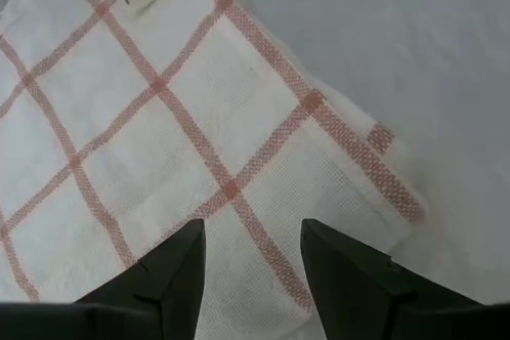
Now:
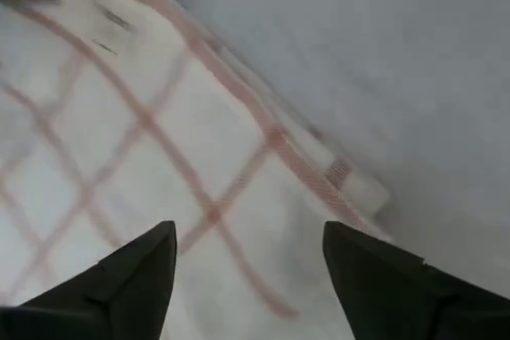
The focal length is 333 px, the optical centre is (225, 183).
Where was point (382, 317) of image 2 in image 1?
on the gripper
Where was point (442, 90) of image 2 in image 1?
out of view
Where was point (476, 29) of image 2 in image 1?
out of view
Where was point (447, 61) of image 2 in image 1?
out of view
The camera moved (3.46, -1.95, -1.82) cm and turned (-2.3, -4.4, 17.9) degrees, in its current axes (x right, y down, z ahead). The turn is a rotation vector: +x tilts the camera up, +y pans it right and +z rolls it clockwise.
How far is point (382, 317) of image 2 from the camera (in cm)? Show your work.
Match in image 1: it moves with the camera, so can't triangulate
Estimated depth ~ 7.9 cm
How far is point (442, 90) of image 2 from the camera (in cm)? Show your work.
Match in image 1: out of view, so can't triangulate
Estimated depth ~ 11.8 cm
